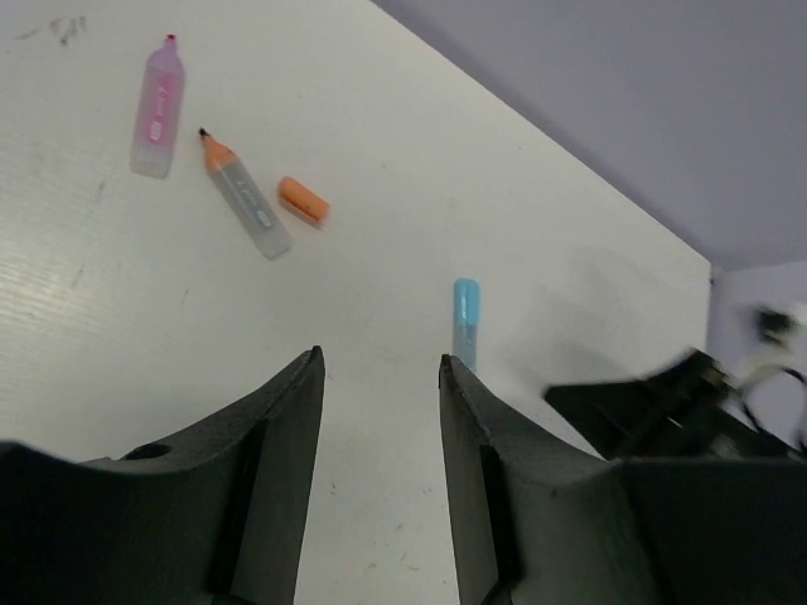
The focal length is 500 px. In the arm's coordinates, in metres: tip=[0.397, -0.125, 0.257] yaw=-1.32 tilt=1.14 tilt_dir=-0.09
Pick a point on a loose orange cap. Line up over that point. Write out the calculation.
Loose orange cap: at (304, 201)
Going straight down, the gripper lands at: (191, 370)
Error right in the image: about 0.068 m
Error up in the image: about 0.131 m
Image right, in the arm's axes = (cos(yaw), sin(yaw)) = (cos(-1.32), sin(-1.32)) = (0.248, -0.969)
Image up, in the arm's axes = (-sin(yaw), cos(yaw)) = (0.969, 0.248)
Move = error right * image right + error up * image up = 0.068 * (0.248, -0.969) + 0.131 * (0.969, 0.248) = (0.144, -0.033) m
New position = tip + move = (0.397, -0.125) + (0.144, -0.033) = (0.541, -0.158) m
Length of the move = sqrt(0.144^2 + (-0.033)^2) = 0.148 m
Lined up before the move (within 0.02 m)? 0.148 >= 0.02, so no
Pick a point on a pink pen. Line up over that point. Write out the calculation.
Pink pen: at (158, 106)
Going straight down, the gripper lands at: (191, 370)
Error right in the image: about -0.039 m
Error up in the image: about 0.179 m
Image right, in the arm's axes = (cos(yaw), sin(yaw)) = (cos(-1.32), sin(-1.32)) = (0.248, -0.969)
Image up, in the arm's axes = (-sin(yaw), cos(yaw)) = (0.969, 0.248)
Move = error right * image right + error up * image up = -0.039 * (0.248, -0.969) + 0.179 * (0.969, 0.248) = (0.164, 0.082) m
New position = tip + move = (0.397, -0.125) + (0.164, 0.082) = (0.561, -0.043) m
Length of the move = sqrt(0.164^2 + 0.082^2) = 0.183 m
Lined up before the move (within 0.02 m)? 0.183 >= 0.02, so no
